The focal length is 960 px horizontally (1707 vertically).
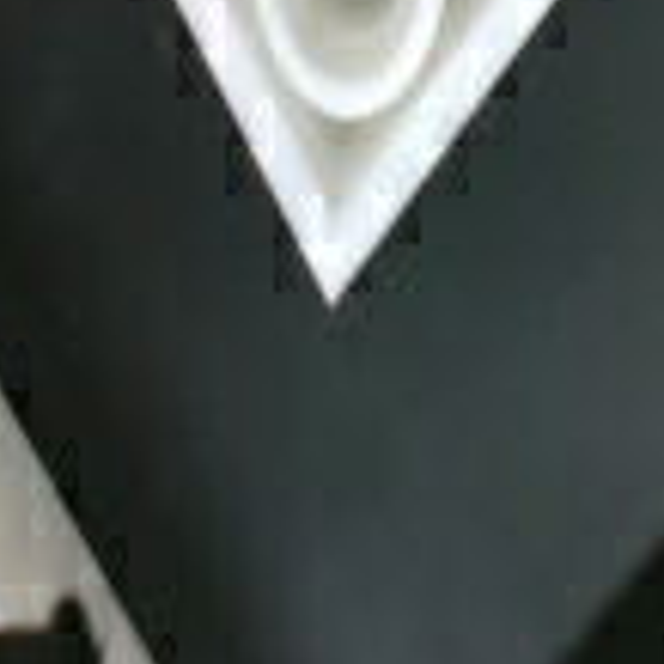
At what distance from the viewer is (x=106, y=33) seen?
0.604 ft

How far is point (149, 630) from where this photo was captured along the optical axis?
8.27 inches

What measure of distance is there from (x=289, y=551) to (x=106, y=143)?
0.197 feet

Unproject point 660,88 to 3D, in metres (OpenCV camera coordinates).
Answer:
(0.064, -0.026, 0.180)

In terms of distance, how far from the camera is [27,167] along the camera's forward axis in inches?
7.50

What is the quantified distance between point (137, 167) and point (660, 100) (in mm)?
102

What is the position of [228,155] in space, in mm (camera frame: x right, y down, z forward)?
(-20, -19, 188)

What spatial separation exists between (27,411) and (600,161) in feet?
0.384

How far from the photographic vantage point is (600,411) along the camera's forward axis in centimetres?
19.5

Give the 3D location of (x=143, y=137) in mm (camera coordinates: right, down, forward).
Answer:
(-36, -21, 188)

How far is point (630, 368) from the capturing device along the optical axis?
19.3 centimetres

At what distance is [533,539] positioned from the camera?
0.202 meters

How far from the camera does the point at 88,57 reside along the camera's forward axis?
7.29 inches

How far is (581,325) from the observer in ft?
0.627

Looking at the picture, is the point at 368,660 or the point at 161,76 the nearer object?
the point at 161,76

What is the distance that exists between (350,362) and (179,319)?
3.4cm

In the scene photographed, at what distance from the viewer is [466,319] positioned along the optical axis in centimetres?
19.2

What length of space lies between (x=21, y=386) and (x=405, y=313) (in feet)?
0.251
